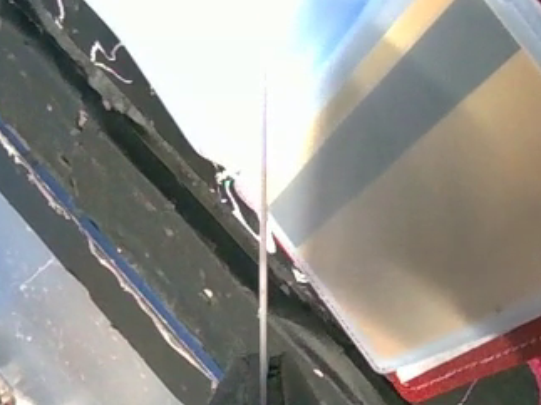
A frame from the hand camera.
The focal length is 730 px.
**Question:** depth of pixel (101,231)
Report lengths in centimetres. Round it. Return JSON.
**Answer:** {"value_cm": 31}

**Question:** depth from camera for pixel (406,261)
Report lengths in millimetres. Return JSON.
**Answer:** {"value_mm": 157}

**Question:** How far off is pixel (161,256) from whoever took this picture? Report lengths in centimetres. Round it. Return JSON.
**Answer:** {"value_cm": 28}

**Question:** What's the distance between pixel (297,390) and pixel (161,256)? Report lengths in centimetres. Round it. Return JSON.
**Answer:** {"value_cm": 17}

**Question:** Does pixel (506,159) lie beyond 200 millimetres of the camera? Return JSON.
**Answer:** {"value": false}

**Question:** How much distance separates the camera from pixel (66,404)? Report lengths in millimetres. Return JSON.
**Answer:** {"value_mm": 534}

